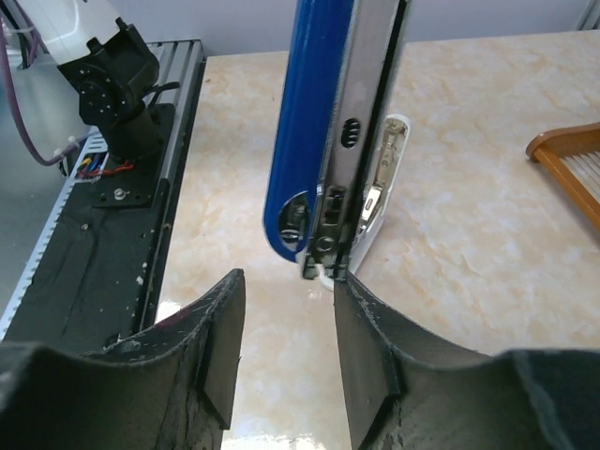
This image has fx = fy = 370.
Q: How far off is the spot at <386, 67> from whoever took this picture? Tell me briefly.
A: The z-distance from the camera to the spot at <386, 67> is 10.8 cm.
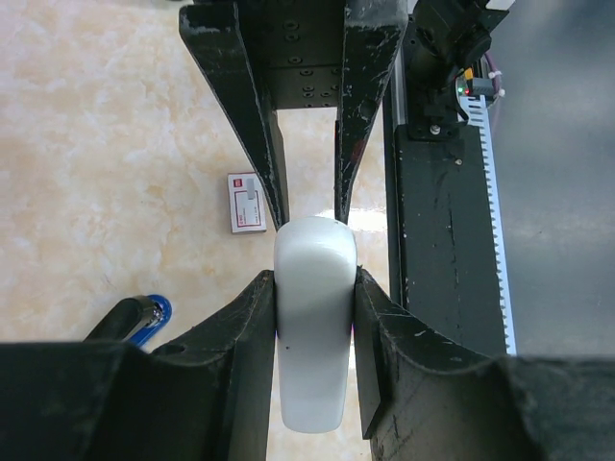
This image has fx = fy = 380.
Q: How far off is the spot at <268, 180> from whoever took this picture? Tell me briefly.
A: The z-distance from the camera to the spot at <268, 180> is 18.1 cm.
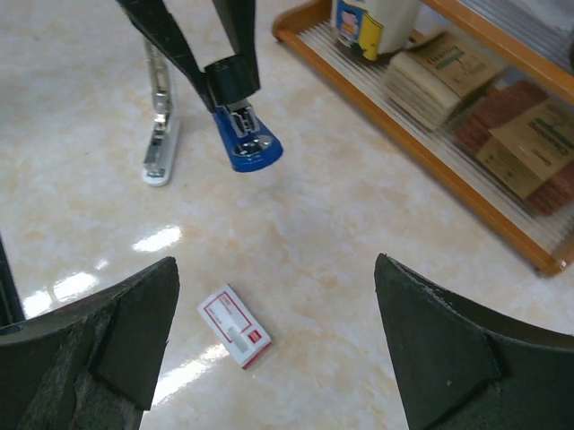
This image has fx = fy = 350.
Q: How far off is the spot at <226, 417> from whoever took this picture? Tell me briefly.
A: The z-distance from the camera to the spot at <226, 417> is 31.2 cm.
